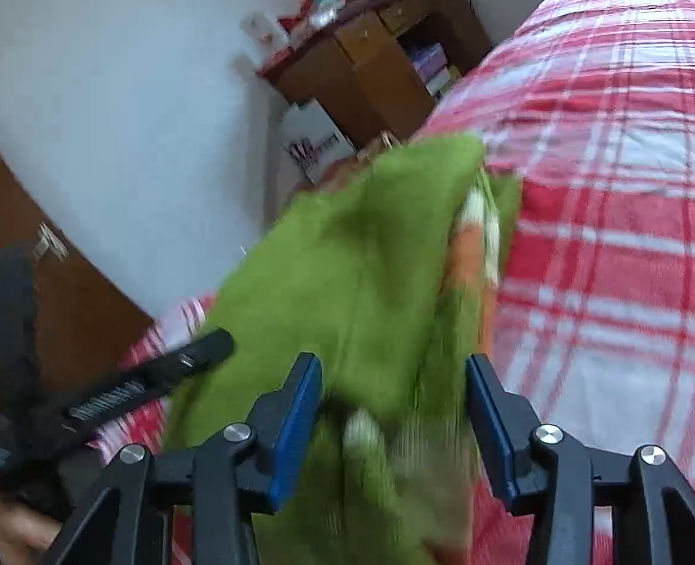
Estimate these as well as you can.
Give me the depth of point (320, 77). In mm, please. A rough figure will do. ~1428 millimetres
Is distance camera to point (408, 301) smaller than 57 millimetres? no
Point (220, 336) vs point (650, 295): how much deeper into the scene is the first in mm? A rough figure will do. ~97 millimetres
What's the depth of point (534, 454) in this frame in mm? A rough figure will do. ~71 millimetres
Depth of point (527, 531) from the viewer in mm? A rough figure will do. ~98 millimetres
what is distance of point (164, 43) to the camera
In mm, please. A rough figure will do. ~1313 millimetres
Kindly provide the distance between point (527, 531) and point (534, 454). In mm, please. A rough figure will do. ~60 millimetres
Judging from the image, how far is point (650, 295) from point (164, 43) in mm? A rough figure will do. ~1933 millimetres
